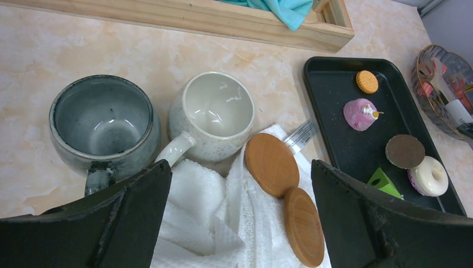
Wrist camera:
Which is nearer the left edge of the frame, the grey mug at (103, 120) or the white mug at (215, 114)?
[A] the grey mug
[B] the white mug
[A]
The arm must reach the white mug at (215, 114), starting from the grey mug at (103, 120); which direction across the image is that, right or left?
[A] left
[B] right
[B]
